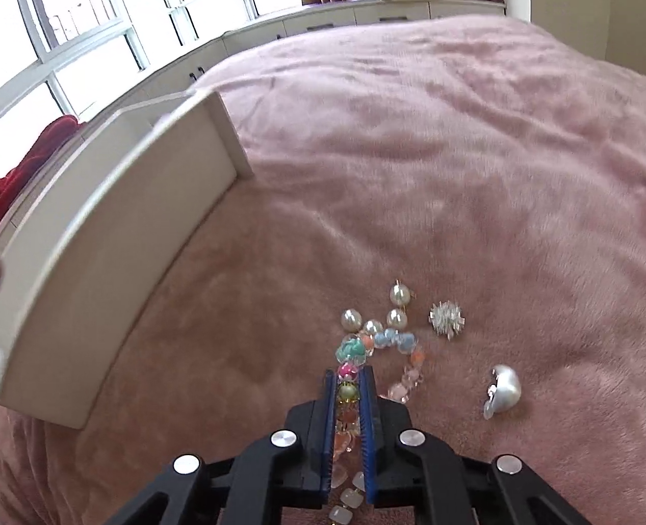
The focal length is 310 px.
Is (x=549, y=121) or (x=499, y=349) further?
(x=549, y=121)

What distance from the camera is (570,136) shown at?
20.7 cm

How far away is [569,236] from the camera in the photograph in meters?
0.157

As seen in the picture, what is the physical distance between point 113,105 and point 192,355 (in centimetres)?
108.5

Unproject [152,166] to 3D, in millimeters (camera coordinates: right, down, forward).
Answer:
(-125, -72, 197)

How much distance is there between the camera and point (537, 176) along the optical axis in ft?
0.646

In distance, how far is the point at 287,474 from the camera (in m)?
0.066

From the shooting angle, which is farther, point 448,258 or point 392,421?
point 448,258

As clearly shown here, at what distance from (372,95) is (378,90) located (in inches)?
0.77

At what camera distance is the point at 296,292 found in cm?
19.3

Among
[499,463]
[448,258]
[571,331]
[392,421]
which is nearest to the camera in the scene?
[499,463]

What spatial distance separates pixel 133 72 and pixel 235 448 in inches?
88.34

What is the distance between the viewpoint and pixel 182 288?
22.6cm

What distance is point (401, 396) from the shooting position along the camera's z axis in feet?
0.470

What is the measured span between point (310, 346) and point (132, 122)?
329 mm

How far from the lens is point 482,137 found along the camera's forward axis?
0.789 feet

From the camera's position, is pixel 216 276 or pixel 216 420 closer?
pixel 216 420

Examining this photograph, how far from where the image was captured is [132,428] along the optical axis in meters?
0.163

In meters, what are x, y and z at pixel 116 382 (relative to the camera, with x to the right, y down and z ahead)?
(-0.163, 0.086, 0.191)

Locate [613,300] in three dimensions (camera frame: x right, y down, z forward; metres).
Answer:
(0.168, 0.017, 0.122)

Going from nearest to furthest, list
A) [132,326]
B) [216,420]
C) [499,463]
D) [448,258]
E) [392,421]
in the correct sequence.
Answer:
[499,463]
[392,421]
[216,420]
[448,258]
[132,326]

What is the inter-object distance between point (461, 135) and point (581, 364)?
214mm

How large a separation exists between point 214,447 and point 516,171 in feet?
0.927
